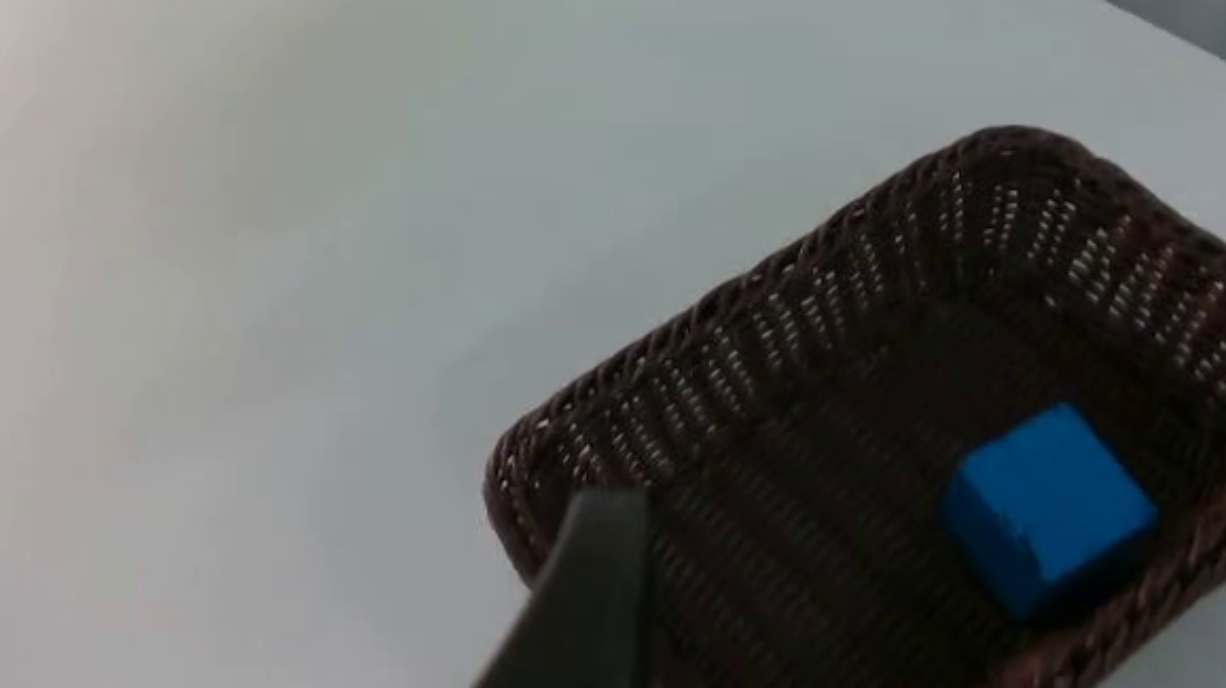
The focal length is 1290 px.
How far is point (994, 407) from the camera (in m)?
0.54
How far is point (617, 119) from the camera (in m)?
0.67
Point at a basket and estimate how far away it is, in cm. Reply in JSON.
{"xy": [795, 420], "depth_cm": 54.4}
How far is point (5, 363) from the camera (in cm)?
60.2
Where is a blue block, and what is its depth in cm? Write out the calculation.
Position in the image: (1049, 519)
Edge pixels: (976, 573), (1118, 462)
Span in the image = sqrt((1118 - 976)^2 + (573 - 462)^2) = 180 px
Physical span: about 6.8 cm
Distance = focal length * physical span / span in the image = 1290 * 6.8 / 180 = 48.7 cm
